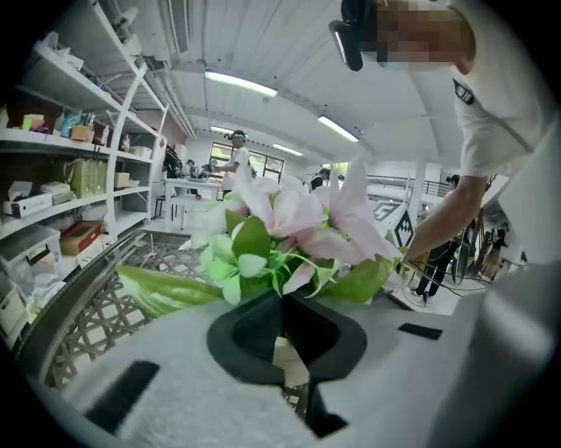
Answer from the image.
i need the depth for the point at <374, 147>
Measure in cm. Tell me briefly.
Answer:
The depth of the point at <374, 147> is 317.5 centimeters.
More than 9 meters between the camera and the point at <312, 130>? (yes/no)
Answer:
no
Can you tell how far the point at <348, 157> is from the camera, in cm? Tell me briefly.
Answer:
The point at <348, 157> appears at a camera distance of 443.2 centimeters.
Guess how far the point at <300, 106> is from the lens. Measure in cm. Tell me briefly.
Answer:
The camera is separated from the point at <300, 106> by 214.4 centimeters.
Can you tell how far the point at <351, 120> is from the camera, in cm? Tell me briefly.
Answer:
The point at <351, 120> has a depth from the camera of 240.0 centimeters.
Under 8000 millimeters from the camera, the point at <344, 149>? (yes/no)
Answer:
yes
